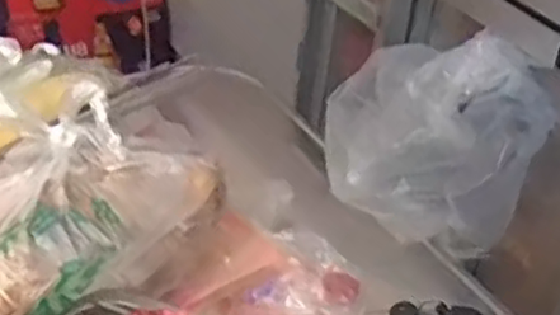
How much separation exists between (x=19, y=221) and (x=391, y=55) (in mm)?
356

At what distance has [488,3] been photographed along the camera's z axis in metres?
0.707

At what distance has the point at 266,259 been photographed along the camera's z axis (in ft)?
1.949

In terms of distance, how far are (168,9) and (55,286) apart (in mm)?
1266

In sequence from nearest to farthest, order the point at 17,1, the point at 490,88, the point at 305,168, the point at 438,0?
the point at 490,88, the point at 438,0, the point at 305,168, the point at 17,1

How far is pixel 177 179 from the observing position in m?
0.542

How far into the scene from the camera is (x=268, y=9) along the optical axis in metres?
1.417

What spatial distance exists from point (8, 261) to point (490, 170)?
357 millimetres

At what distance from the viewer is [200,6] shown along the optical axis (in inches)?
62.50

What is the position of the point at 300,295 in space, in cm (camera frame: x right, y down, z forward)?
(1.5, 9.7, 56.6)

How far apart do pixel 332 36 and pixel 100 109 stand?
19.62 inches

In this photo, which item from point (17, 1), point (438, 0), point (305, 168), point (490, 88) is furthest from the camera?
point (17, 1)

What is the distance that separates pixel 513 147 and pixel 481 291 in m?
0.118

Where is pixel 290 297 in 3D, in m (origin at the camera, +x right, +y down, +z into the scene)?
(0.007, 0.098, 0.561)

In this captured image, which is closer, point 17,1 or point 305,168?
point 305,168

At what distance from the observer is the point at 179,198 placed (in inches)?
21.50

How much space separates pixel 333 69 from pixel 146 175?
0.469 metres

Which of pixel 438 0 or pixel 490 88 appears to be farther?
pixel 438 0

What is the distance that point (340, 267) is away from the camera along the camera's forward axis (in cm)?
58.7

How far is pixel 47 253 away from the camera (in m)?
0.481

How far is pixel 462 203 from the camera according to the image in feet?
2.203

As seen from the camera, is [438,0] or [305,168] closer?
[438,0]

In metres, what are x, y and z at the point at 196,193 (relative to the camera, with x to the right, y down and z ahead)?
(-0.054, 0.025, 0.549)
